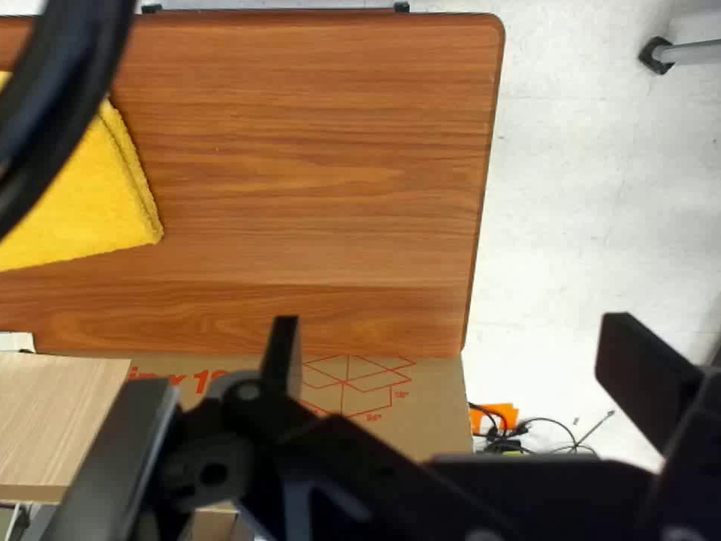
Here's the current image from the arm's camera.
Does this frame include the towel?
Yes.
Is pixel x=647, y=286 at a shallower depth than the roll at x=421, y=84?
No roll in this image.
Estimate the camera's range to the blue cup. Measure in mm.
Not in the image.
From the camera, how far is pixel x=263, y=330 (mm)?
About 604mm.
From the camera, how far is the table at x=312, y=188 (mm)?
About 509mm.
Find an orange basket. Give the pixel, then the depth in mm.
Not in frame.
